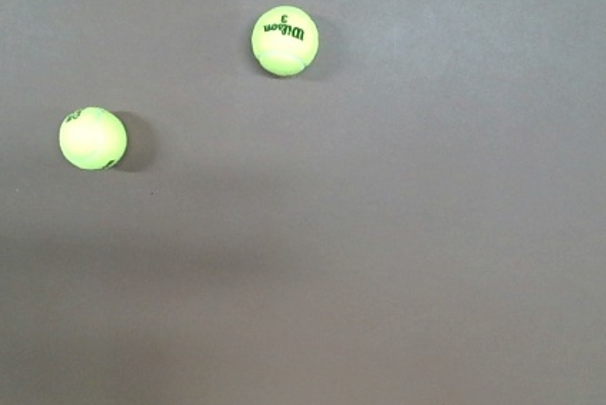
1. how wide the tennis ball @ (x=285, y=36) is? Report lengths in millimeters. Roughly is fine.
66 mm
2. Report the depth value at the tennis ball @ (x=285, y=36). Report lengths in millimeters. Roughly is fine.
542 mm
